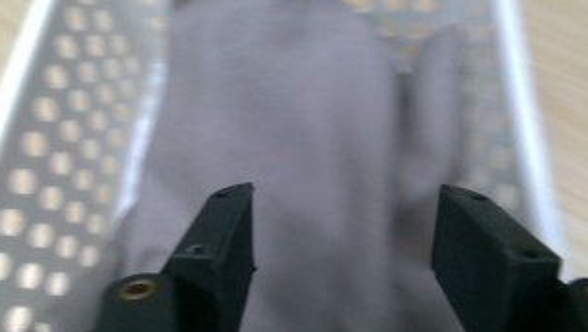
Say whether the grey cloth seen at (300,146) sits closer to the lens than the spot at pixel (216,277) does. True or false? Answer: False.
I'd like the distance from the camera to the spot at pixel (364,71). Answer: 218 millimetres.
How far off is the spot at pixel (127,294) from whoever took this picture? Answer: 67 millimetres.
Work out how far the spot at pixel (318,233) is from the camera's viewpoint. Answer: 187 millimetres.
Say the depth of the spot at pixel (533,54). Answer: 234 millimetres.
I need to know if the spot at pixel (425,306) is closer than 250 millimetres to the camera. True or false? Answer: True.
